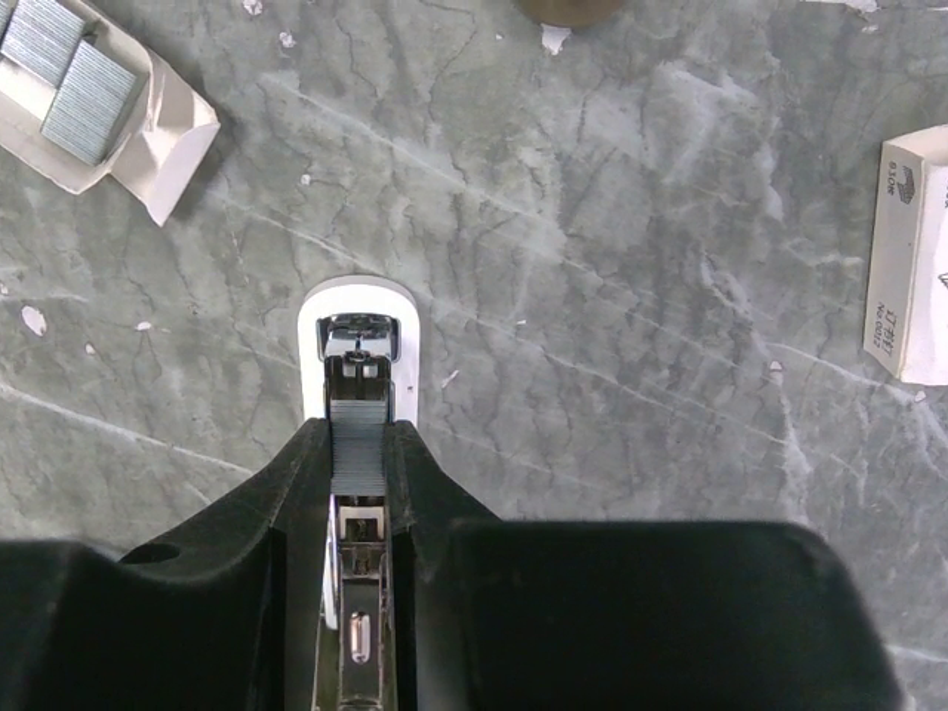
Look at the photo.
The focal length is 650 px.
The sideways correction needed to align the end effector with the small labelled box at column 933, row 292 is five inches right.
